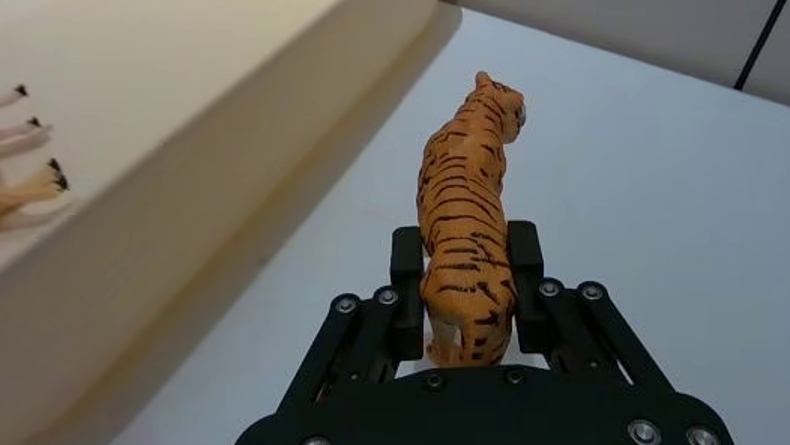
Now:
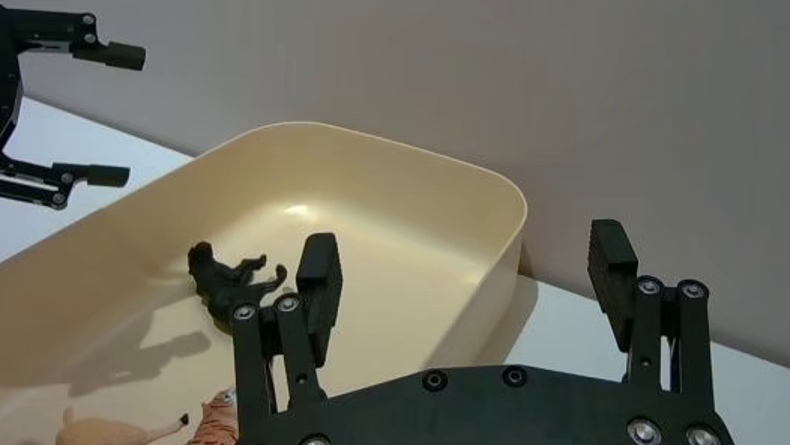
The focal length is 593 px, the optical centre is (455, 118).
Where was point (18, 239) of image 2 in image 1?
out of view
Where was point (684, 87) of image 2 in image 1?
out of view
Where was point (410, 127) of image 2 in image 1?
out of view
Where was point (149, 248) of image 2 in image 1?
out of view
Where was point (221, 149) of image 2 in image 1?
out of view
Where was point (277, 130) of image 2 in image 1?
out of view
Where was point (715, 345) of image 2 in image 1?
[647, 65]
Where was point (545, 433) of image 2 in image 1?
on the gripper
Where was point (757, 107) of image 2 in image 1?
out of view
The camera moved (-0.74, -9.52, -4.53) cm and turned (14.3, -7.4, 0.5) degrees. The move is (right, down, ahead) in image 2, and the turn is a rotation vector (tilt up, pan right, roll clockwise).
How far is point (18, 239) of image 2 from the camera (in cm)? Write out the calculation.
In image 1: out of view, so can't triangulate
Estimated depth ≈ 47.7 cm
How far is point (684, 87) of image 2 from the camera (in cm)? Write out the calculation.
In image 1: out of view, so can't triangulate
Estimated depth ≈ 34.7 cm
